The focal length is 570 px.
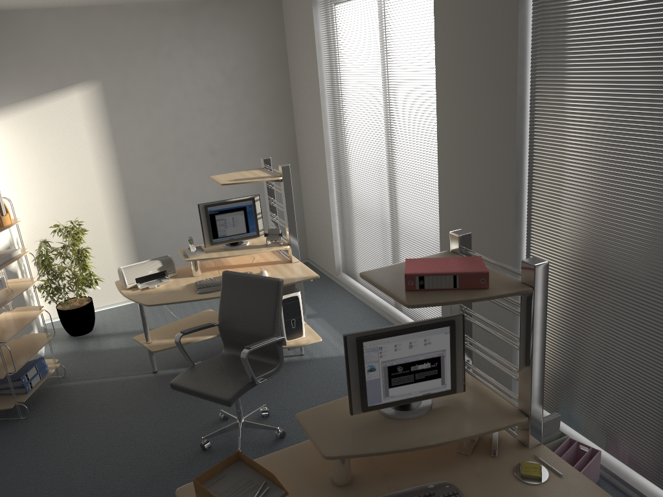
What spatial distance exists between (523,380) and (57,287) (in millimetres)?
4492

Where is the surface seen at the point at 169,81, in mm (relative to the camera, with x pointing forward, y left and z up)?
(5842, 1650, 1703)

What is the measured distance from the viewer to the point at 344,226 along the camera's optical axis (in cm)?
601

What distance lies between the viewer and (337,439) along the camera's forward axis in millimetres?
2354

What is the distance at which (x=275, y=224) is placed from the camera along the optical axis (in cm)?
522

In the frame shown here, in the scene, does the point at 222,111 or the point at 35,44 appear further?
the point at 222,111

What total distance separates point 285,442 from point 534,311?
2145 mm

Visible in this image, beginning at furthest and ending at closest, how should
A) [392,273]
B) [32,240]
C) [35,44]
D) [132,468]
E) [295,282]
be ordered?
[32,240] → [35,44] → [295,282] → [132,468] → [392,273]

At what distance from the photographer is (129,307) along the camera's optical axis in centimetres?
614

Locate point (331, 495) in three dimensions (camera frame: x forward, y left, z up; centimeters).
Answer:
(227, 0, -98)

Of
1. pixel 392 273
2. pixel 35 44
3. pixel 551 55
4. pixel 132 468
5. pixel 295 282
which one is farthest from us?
pixel 35 44

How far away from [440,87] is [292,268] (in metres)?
1.85

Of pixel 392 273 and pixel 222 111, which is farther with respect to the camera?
pixel 222 111

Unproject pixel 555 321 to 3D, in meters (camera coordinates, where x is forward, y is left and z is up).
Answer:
(3.46, -1.35, -0.44)

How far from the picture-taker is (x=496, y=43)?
3311 millimetres

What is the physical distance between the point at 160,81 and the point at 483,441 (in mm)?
4801

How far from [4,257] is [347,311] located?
9.66 ft

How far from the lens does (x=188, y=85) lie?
5.93 metres

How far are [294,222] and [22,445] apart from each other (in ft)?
8.37

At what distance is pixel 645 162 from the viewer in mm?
2682

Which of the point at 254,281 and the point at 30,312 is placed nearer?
the point at 254,281

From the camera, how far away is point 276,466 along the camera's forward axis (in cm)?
246

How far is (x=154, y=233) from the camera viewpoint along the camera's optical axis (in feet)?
20.3
